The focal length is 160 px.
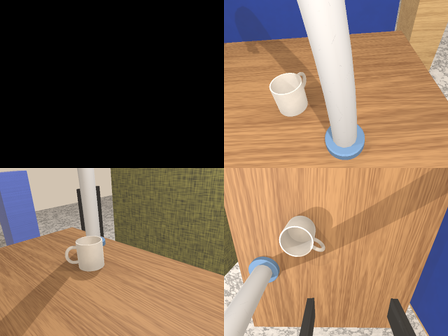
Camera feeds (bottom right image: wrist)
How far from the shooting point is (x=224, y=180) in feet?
1.29

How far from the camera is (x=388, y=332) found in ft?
6.11

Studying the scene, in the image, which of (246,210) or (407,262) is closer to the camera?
(246,210)

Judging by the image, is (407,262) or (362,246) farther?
(407,262)

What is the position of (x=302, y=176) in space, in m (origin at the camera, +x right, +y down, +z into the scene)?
(-0.082, -0.186, 0.399)

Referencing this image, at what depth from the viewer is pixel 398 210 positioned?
450 mm

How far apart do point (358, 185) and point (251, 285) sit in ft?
1.21

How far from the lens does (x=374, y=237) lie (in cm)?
48.6

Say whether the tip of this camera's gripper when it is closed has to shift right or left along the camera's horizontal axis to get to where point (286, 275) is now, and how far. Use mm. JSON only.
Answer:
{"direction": "left", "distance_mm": 178}

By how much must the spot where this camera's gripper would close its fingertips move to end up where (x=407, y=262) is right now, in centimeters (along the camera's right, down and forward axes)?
(22.4, -1.1, 40.2)

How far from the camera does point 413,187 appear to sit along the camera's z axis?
1.388 feet

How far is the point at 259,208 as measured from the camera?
0.43m

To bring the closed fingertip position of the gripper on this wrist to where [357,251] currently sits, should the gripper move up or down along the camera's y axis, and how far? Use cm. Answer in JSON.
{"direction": "up", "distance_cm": 4.6}

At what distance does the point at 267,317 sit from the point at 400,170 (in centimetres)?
66.6

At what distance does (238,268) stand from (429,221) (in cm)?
142.4

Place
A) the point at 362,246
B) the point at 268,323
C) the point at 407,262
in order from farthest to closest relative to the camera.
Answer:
the point at 268,323
the point at 407,262
the point at 362,246

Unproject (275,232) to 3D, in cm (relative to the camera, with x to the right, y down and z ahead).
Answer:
(-17.2, -5.7, 46.4)

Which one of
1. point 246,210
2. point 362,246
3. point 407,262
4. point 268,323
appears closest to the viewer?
point 246,210

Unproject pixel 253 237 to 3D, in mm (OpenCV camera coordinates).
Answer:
(-239, -41, 470)

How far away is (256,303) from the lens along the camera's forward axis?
38.9 cm

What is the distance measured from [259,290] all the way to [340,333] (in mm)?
1660

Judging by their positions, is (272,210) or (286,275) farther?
(286,275)

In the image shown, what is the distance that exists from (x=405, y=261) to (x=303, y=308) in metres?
0.41

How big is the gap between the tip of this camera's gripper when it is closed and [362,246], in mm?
378

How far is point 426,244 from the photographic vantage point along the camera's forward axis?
505mm

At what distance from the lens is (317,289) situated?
57.4 cm

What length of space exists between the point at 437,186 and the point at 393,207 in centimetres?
11.8
